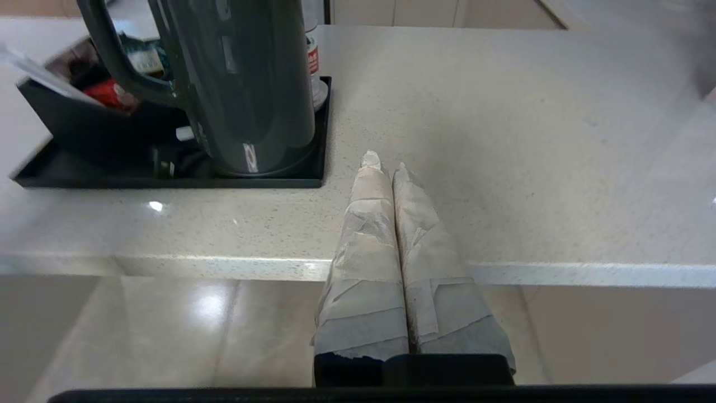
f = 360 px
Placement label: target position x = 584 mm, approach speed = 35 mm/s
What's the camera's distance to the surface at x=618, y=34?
0.729 m
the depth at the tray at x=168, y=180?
0.399 m
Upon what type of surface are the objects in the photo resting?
A pale, speckled stone-like countertop
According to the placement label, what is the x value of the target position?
The target position has an x value of 584 mm.
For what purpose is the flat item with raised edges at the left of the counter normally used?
Holding and organising small items
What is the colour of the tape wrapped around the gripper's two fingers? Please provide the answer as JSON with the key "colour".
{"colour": "off-white"}
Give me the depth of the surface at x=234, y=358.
1.079 m
